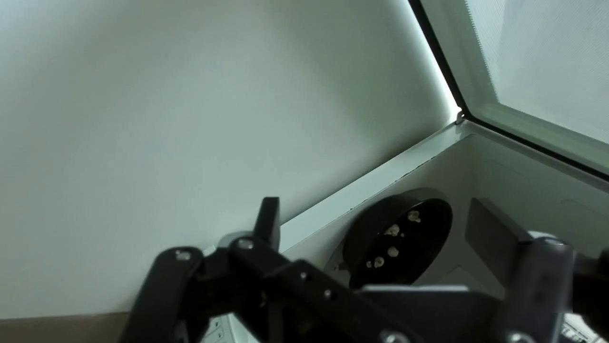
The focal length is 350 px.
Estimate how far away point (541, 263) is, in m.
0.099
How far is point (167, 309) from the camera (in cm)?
8.5
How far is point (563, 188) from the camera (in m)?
0.456
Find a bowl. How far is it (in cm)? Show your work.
Location: (421, 243)
Edge pixels: (342, 242), (449, 233)
Apparent size = sqrt((449 - 342)**2 + (242 - 233)**2) = 107 px
True size ~ 15.9 cm
Distance from the camera = focal length * true size / apparent size = 350 * 15.9 / 107 = 52.0 cm
